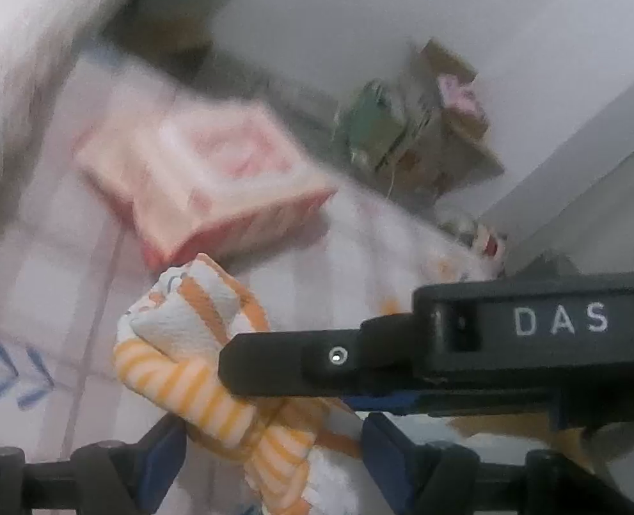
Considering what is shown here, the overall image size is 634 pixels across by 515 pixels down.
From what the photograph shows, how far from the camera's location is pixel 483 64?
1.840 m

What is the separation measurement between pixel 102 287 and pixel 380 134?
1.563m

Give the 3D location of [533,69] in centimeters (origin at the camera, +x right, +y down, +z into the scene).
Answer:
(84.0, -74.3, 161.5)

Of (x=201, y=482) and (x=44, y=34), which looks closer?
(x=201, y=482)

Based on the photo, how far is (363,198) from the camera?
1.779 ft

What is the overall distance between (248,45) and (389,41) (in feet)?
1.803

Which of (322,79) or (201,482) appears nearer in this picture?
(201,482)

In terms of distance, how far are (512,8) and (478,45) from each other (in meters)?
0.225

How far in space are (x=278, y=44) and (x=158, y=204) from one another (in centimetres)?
165.4

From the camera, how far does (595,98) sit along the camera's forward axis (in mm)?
1374

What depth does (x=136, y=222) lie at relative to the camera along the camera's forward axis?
28.4 centimetres

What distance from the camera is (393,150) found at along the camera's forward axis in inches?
68.79

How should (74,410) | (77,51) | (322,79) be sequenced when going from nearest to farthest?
(74,410), (77,51), (322,79)

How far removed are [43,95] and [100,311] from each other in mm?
180

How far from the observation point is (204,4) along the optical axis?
1569 mm

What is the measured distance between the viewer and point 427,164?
1.758 m

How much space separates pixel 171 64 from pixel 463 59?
48.10 inches

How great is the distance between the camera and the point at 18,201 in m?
0.258

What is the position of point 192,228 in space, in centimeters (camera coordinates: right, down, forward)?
(-7.4, -1.8, 27.8)

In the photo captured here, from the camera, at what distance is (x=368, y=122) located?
1.700 metres

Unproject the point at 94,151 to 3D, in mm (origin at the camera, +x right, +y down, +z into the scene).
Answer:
(-148, -75, 293)

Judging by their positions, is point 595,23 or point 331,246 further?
point 595,23

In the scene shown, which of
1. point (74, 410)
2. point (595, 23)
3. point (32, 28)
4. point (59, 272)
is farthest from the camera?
point (595, 23)
